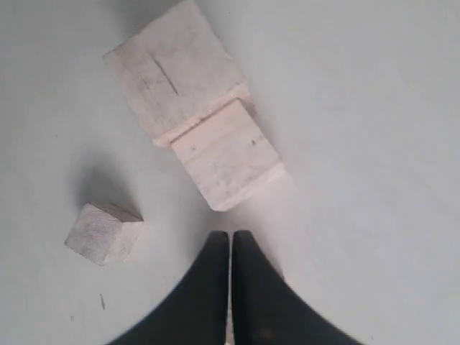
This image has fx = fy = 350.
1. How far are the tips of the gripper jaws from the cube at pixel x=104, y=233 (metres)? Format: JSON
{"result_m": 0.191}
